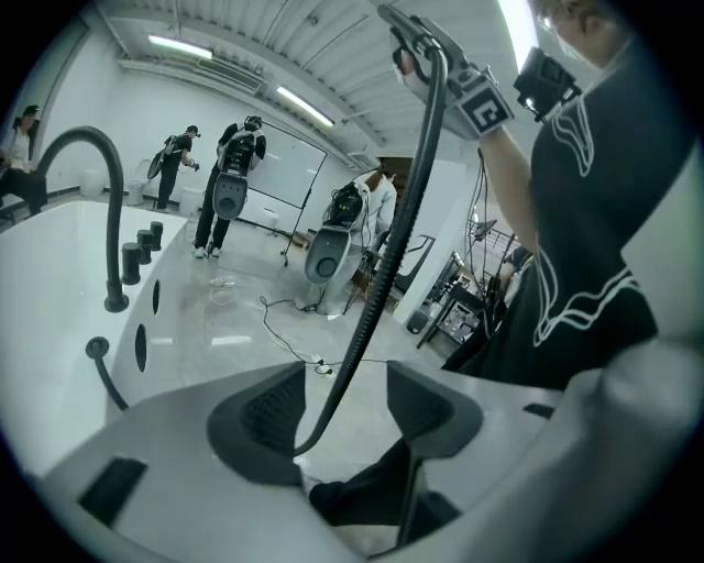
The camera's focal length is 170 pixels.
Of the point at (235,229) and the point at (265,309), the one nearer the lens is the point at (265,309).
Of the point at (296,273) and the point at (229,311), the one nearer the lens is the point at (229,311).
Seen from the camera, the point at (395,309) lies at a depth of 2.29 m.
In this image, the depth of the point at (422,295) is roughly 2.11 m.
